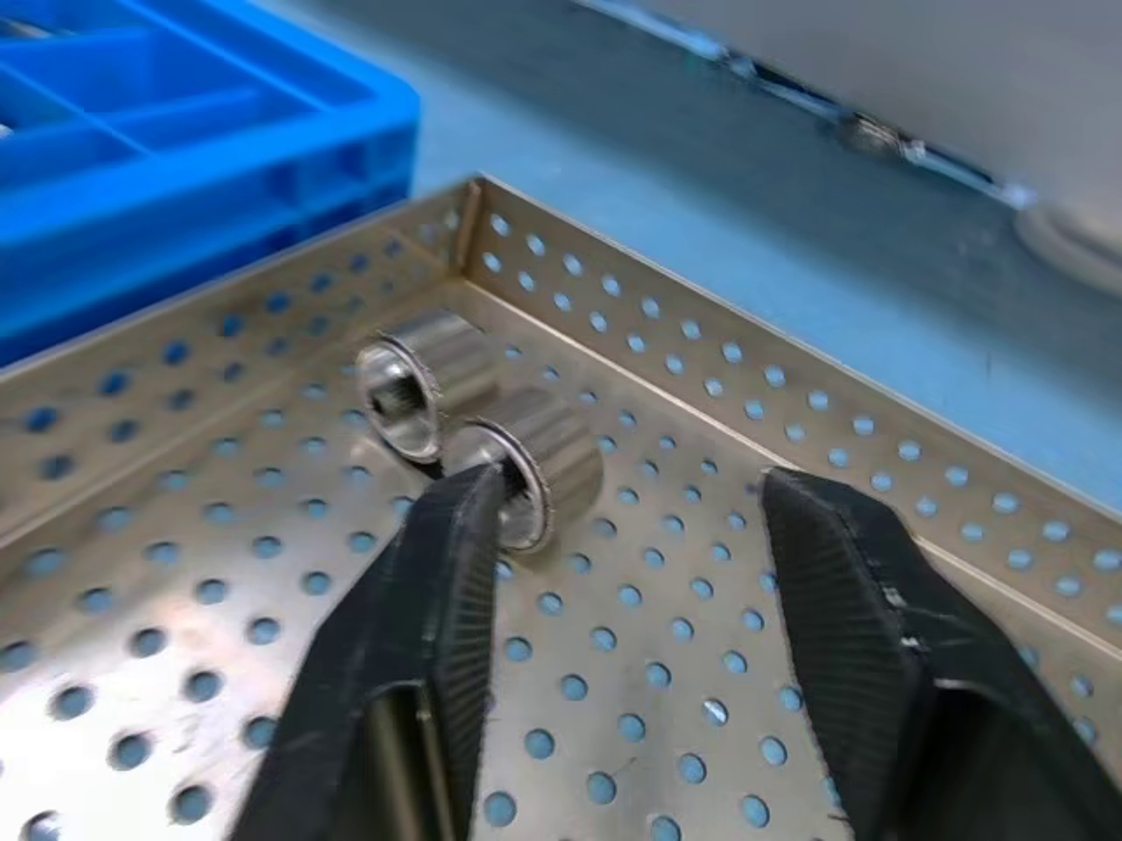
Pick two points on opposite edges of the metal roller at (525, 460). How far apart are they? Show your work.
Physical size ≈ 3.5 cm
Endpoints: (486, 409), (572, 520)
Apparent size = sqrt((572 - 486)^2 + (520 - 409)^2) = 140 px
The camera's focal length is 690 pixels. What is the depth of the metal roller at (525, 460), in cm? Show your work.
Distance = focal length * physical size / apparent size = 690 * 3.5 / 140 = 17.2 cm
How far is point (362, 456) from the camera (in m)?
0.178
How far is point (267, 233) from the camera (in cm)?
17.5
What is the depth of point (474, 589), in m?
0.075
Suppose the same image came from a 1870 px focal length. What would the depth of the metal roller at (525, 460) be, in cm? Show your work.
Distance = focal length * physical size / apparent size = 1870 * 3.5 / 140 = 46.8 cm
